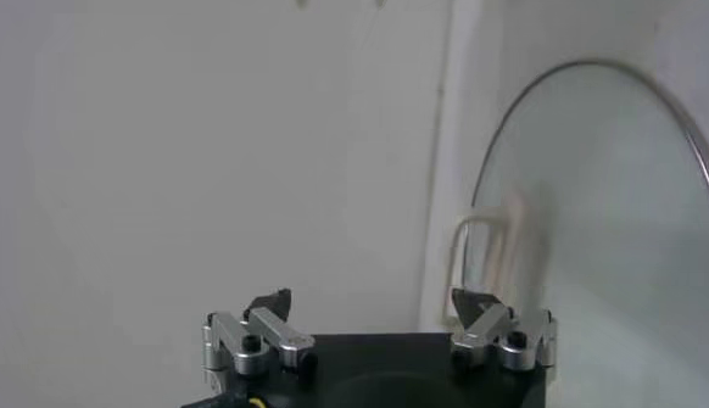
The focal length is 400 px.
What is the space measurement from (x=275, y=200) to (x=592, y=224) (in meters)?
0.460

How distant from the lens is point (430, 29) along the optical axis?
0.597m

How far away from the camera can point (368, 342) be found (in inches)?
6.77

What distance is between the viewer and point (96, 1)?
1.863 ft

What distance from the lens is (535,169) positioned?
0.997ft

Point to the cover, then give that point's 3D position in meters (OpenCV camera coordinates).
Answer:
(615, 242), at (0.140, 0.021, 0.214)

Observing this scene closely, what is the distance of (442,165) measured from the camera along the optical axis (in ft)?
1.872

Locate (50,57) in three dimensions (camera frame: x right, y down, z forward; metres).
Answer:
(-0.445, -0.214, 0.574)

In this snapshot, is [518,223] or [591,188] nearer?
[591,188]

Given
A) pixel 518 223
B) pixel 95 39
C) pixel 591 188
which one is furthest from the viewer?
pixel 95 39

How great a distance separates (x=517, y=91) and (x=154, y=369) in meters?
0.653

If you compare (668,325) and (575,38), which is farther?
(575,38)

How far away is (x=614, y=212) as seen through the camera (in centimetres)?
21.6

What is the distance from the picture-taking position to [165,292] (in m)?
0.621

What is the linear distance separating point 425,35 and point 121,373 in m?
0.710

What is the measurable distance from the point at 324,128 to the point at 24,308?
0.544m

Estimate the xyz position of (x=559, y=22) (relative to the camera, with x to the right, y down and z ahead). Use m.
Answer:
(0.148, -0.130, 0.286)

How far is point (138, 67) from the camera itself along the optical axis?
581 mm
